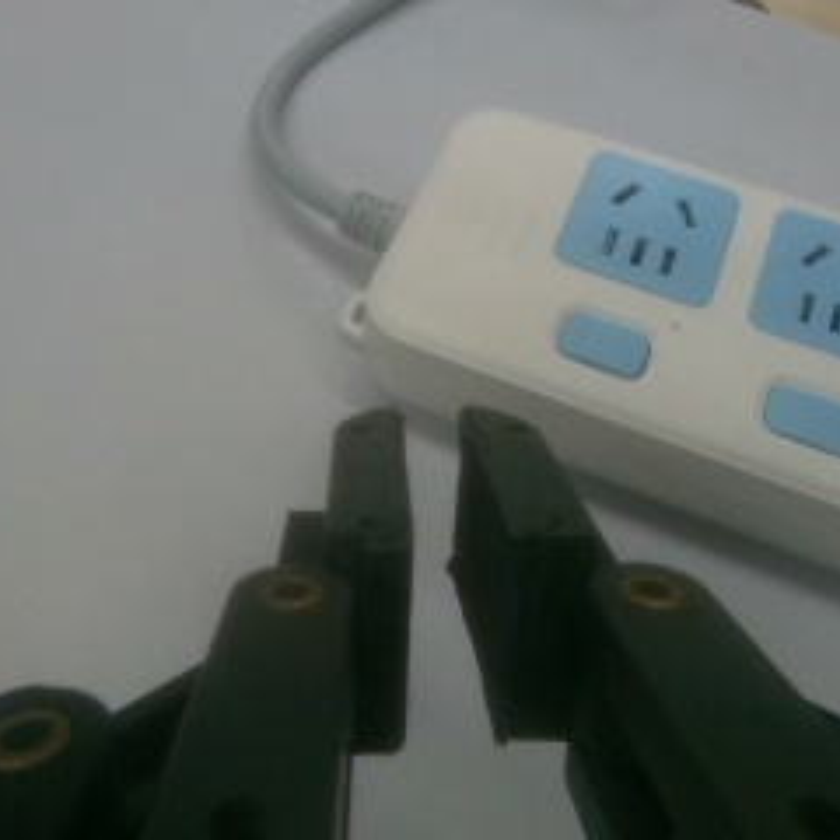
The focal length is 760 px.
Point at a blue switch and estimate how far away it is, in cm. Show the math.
Pixel: (600, 344)
Edges: (558, 329), (648, 359)
Apparent size = sqrt((648 - 558)^2 + (359 - 329)^2) = 95 px
Actual size ≈ 1.9 cm
Depth = focal length * actual size / apparent size = 760 * 1.9 / 95 = 15.2 cm
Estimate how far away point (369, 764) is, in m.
0.149
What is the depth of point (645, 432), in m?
0.147
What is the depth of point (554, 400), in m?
0.150
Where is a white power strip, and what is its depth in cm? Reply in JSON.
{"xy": [743, 330], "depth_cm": 15.4}
